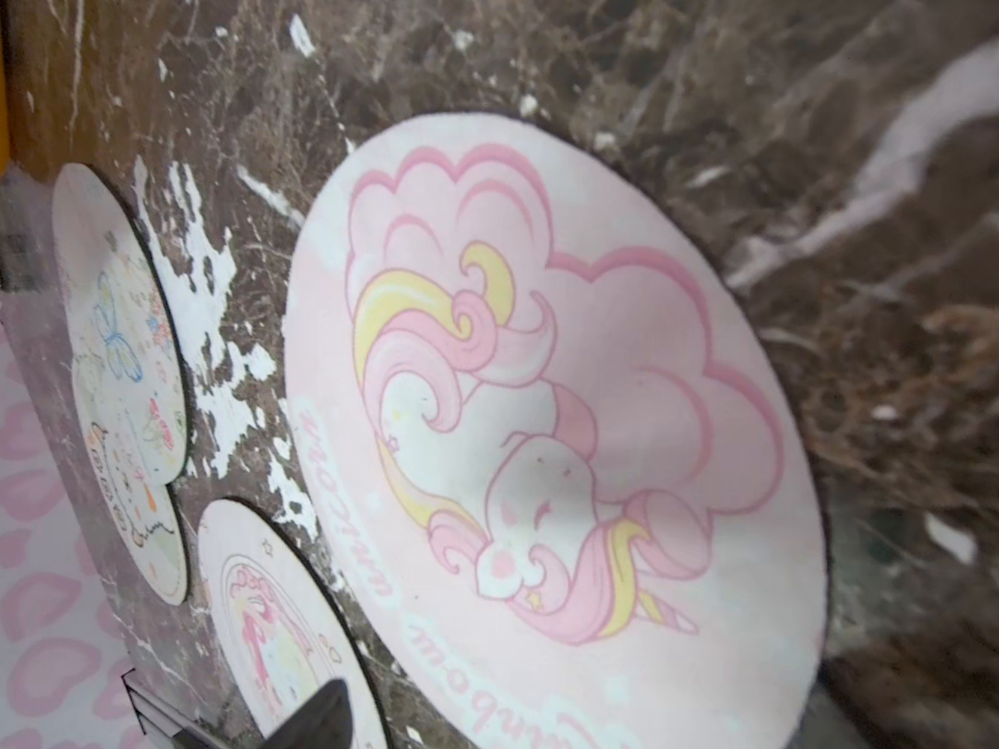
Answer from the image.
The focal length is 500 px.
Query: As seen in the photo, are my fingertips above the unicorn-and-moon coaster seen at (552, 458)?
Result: no
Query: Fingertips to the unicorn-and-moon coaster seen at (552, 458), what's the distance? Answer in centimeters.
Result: 3.8 cm
